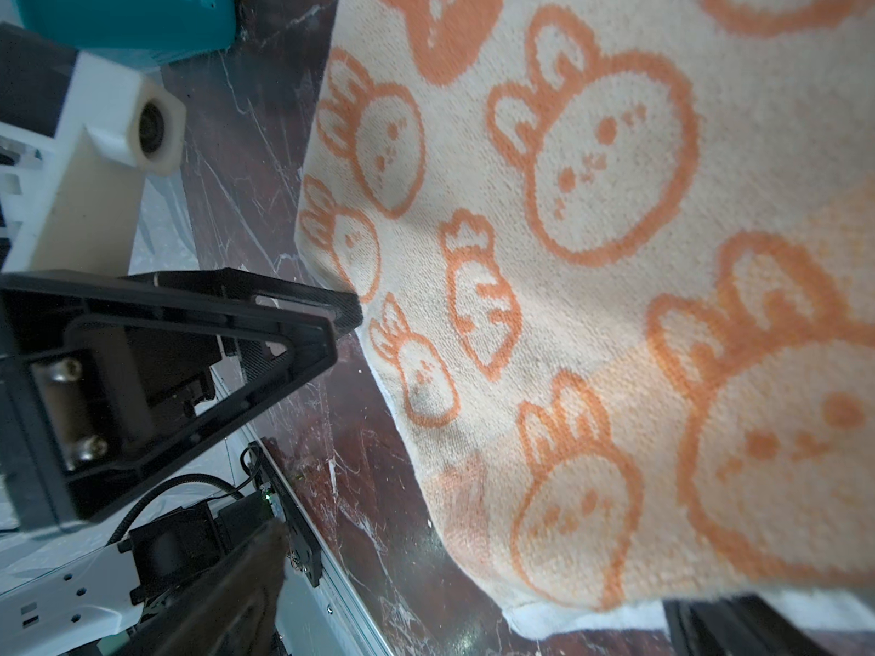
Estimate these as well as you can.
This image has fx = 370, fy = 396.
**Question:** Dragging the peach-orange bunny towel at pixel (655, 216) to the right in the image: toward the centre or away from the centre?
**Answer:** Away from the centre

**Question:** Splitting the image down the middle and listing items per half, on which half's list, right or left, does the peach-orange bunny towel at pixel (655, 216) appear?
**Answer:** Right

